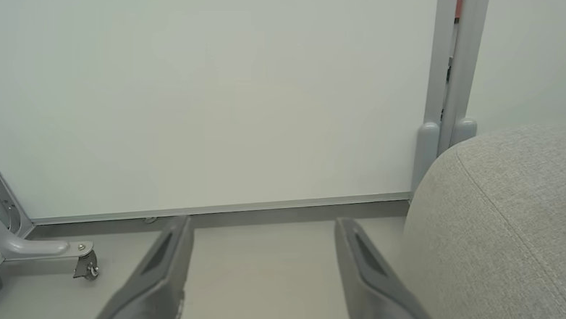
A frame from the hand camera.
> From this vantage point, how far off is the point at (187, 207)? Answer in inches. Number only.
31.9
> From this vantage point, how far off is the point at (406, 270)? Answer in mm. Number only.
498
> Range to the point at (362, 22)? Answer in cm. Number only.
62.8
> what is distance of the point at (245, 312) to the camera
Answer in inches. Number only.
24.8
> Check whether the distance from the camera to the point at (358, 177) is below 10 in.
No
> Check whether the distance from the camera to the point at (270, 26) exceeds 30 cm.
Yes
